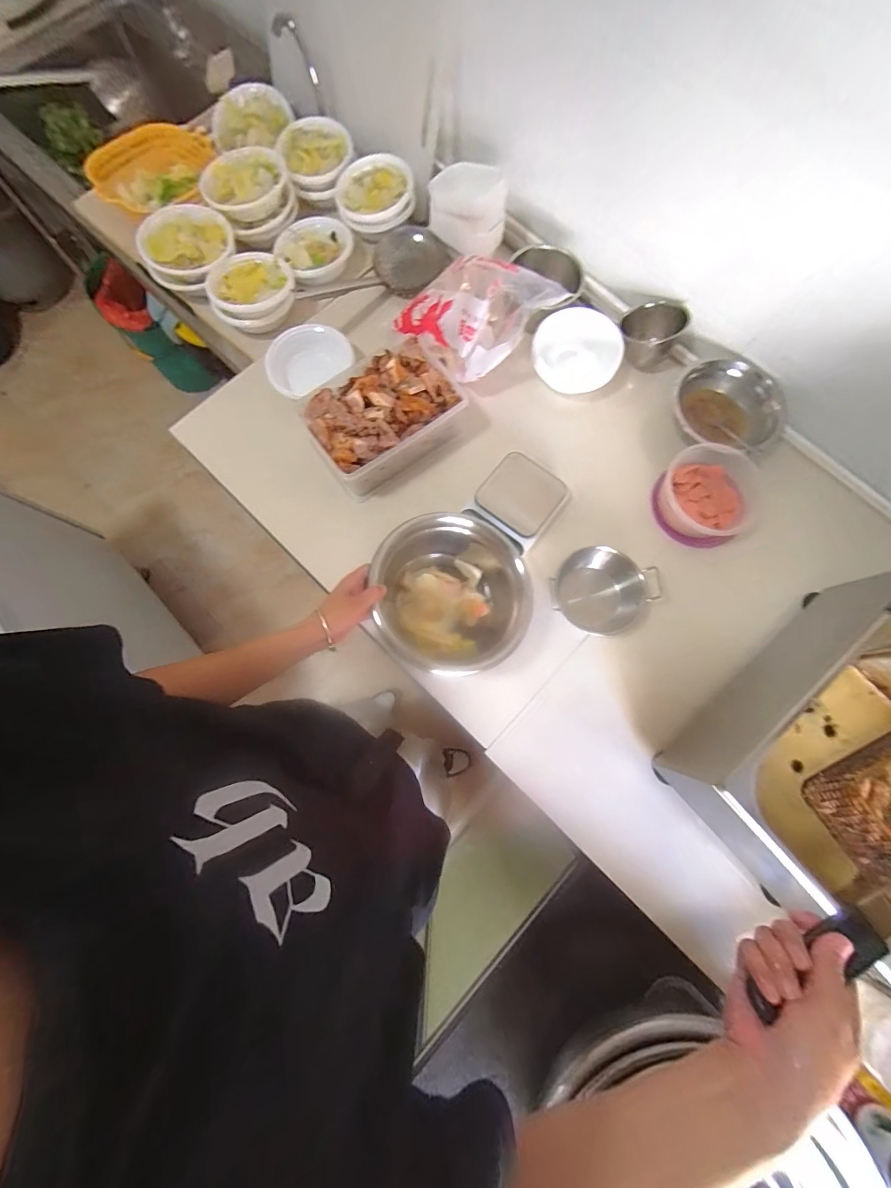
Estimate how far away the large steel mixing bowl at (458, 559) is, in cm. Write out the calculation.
Endpoints: (369, 581), (530, 581)
Actual span ≈ 23.6 cm
Apparent span = 530 − 369 = 161 px
Focal length ≈ 410 px
Distance = focal length × actual span / apparent span = 410 × 23.6 / 161 = 60.1 cm
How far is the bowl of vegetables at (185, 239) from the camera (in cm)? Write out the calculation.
Endpoints: (135, 243), (235, 243)
Actual span ≈ 19.3 cm
Apparent span = 235 − 135 = 100 px
Distance = focal length × actual span / apparent span = 410 × 19.3 / 100 = 79.1 cm
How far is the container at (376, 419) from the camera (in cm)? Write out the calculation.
Endpoints: (324, 458), (446, 372)
Actual span ≈ 25.7 cm
Apparent span = √((446 − 324)² + (458 − 372)²) = 149 px
Distance = focal length × actual span / apparent span = 410 × 25.7 / 149 = 70.7 cm
